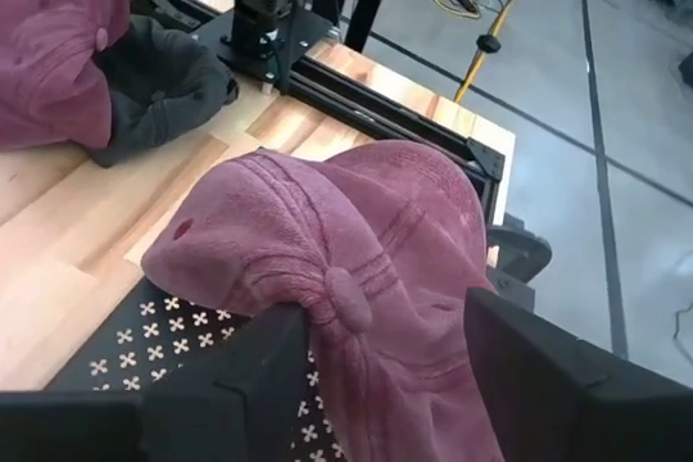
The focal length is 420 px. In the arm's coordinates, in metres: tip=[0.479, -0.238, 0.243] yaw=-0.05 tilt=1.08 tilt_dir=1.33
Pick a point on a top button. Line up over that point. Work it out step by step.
Top button: at (348, 302)
Going straight down, the gripper lands at: (372, 325)
Error right in the picture ≈ -0.009 m
Error up in the picture ≈ 0.003 m
Picture right, in the arm's axes = (cos(yaw), sin(yaw)) = (cos(-0.05), sin(-0.05)) = (0.999, -0.050)
Picture up, in the arm's axes = (-sin(yaw), cos(yaw)) = (0.050, 0.999)
Move = error right × picture right + error up × picture up = -0.009 × (0.999, -0.050) + 0.003 × (0.050, 0.999) = (-0.009, 0.003) m
Goal = tip + move = (0.479, -0.238) + (-0.009, 0.003) = (0.470, -0.235) m
Distance to move = √((-0.009)² + 0.003²) = 0.009 m
Lined up before the move (within 0.02 m)? 0.009 < 0.02, so yes
